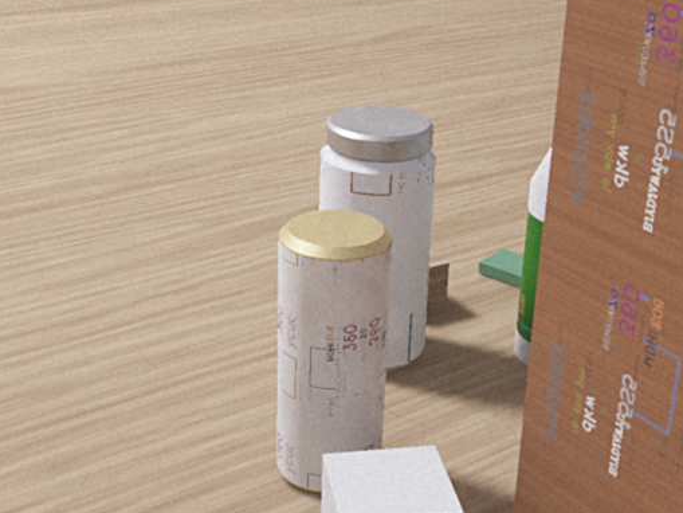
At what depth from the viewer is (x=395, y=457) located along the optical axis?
0.54 meters

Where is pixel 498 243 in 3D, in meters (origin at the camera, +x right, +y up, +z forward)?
(0.116, 0.009, 0.891)

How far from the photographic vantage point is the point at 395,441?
2.119 feet

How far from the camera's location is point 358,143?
2.142 ft

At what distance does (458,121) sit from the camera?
3.792 ft

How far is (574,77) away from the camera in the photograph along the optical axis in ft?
1.51

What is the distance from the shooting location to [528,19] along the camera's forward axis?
5.114ft

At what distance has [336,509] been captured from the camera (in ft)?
1.67

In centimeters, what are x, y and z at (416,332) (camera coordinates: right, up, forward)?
(4.4, -4.5, 70.9)

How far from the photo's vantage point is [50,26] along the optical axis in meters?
1.43

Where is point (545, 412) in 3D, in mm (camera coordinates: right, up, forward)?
(88, -67, 517)

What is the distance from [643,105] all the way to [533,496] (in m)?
0.19

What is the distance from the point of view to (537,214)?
0.69 meters
